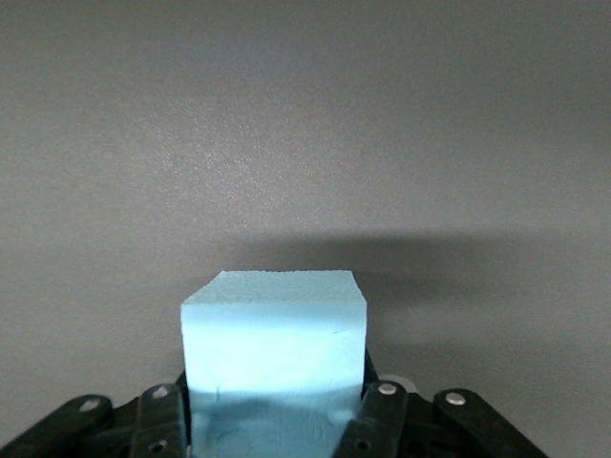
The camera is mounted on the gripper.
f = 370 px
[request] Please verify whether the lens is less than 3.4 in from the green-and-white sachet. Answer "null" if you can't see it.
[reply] null
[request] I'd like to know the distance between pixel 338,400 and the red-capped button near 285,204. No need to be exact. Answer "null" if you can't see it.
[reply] null
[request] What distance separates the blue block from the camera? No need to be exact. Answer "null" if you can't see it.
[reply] ~4 in
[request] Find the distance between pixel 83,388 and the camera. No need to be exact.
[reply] ~7 in
